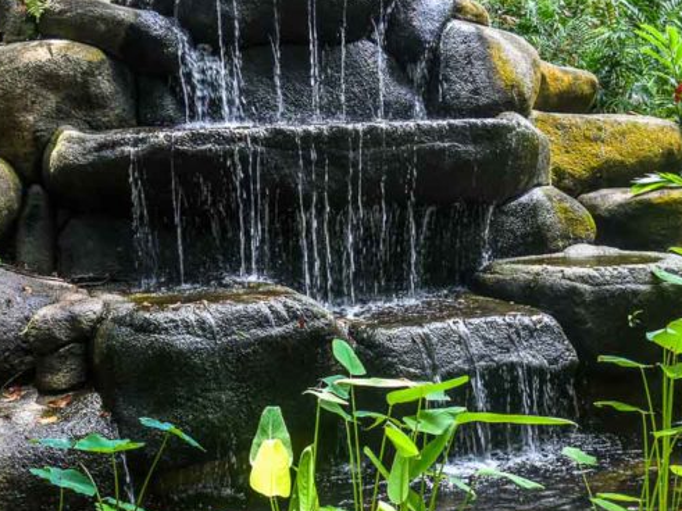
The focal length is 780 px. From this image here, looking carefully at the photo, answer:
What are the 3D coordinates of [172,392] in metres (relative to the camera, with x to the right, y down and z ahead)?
(-0.83, 0.67, 3.83)

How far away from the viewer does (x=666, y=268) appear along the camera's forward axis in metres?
4.92

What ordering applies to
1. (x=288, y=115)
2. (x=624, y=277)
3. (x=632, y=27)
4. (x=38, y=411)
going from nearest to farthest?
(x=38, y=411)
(x=624, y=277)
(x=288, y=115)
(x=632, y=27)

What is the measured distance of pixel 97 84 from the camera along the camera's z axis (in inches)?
245

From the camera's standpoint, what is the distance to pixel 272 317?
4.01m

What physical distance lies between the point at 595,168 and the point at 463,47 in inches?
64.0

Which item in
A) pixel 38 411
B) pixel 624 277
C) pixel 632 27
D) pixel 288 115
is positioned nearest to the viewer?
pixel 38 411

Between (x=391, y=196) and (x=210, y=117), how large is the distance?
206 cm

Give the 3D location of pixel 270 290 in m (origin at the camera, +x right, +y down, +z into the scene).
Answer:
(-0.39, 0.20, 4.34)

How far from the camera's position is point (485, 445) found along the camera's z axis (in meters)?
4.46

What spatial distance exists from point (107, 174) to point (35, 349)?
168cm

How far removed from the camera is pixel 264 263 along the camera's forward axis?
228 inches

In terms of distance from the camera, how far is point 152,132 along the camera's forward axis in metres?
5.43

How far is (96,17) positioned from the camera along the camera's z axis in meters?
6.40

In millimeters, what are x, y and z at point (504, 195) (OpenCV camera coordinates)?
(1298, -475, 6182)

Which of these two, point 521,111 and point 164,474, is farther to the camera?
point 521,111

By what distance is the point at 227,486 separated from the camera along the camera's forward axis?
156 inches

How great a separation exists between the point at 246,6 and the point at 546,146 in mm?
2843

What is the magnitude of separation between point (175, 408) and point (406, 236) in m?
2.74

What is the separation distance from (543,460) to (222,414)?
1822mm

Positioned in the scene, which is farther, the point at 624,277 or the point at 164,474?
the point at 624,277

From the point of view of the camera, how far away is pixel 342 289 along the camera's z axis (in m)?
5.86

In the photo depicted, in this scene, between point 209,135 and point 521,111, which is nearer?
point 209,135
